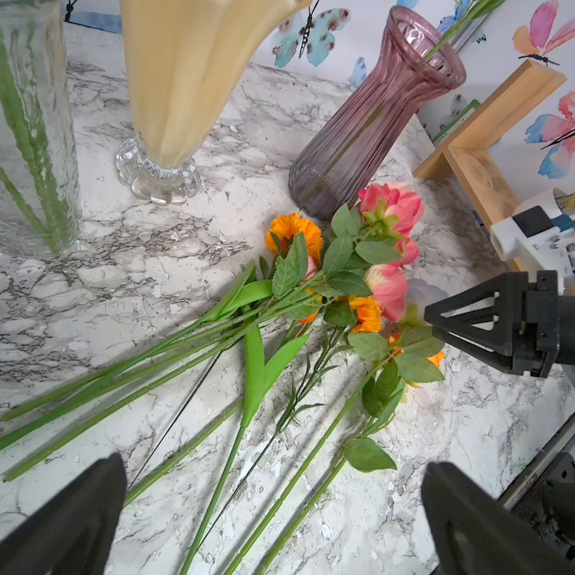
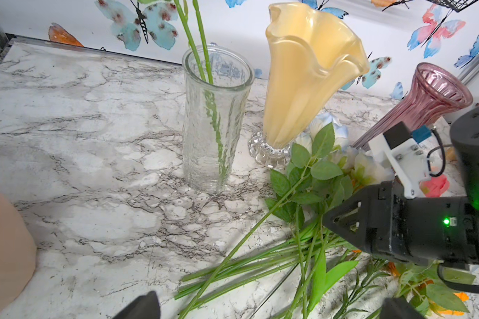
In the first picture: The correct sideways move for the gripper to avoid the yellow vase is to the right.
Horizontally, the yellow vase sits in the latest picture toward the right.
